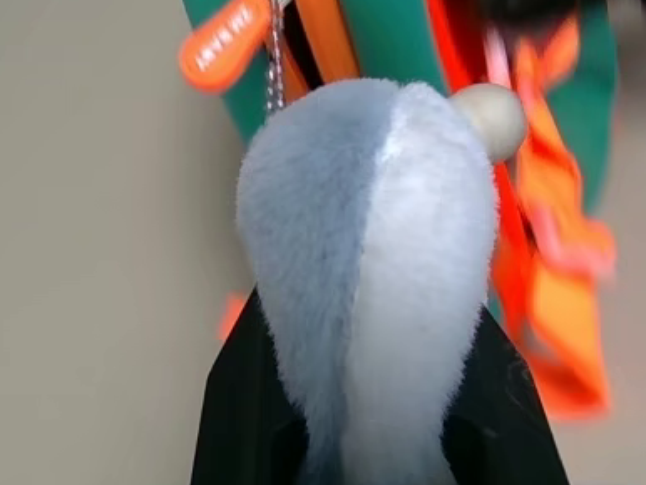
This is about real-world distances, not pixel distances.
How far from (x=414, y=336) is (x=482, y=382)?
13 mm

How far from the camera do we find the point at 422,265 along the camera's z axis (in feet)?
0.270

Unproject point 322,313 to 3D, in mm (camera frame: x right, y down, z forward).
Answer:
(0, 9, 84)

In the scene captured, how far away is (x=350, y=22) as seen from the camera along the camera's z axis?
5.88 inches

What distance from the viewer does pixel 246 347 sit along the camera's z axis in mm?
93

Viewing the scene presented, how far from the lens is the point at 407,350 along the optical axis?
0.266ft

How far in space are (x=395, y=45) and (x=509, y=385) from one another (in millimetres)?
91

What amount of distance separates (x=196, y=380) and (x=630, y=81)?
0.296 meters

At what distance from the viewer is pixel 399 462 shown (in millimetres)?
79

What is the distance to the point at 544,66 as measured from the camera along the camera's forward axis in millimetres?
260

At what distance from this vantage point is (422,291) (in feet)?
0.269

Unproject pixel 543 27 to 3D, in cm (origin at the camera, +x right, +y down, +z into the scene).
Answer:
(8.3, -8.2, 25.1)

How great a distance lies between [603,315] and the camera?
317 mm

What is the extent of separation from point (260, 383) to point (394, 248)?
0.025 metres
